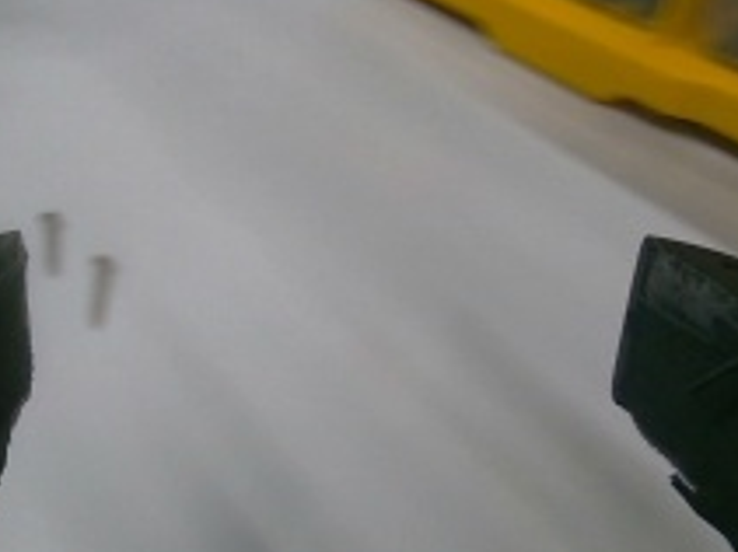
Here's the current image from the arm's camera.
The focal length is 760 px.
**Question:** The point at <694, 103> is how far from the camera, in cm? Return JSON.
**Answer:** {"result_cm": 25.8}

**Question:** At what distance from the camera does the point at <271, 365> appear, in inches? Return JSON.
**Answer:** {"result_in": 8.3}

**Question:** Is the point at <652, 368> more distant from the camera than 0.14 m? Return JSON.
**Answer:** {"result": false}

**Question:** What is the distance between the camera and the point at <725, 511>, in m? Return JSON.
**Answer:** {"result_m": 0.085}

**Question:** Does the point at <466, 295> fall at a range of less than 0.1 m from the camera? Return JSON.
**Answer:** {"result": false}

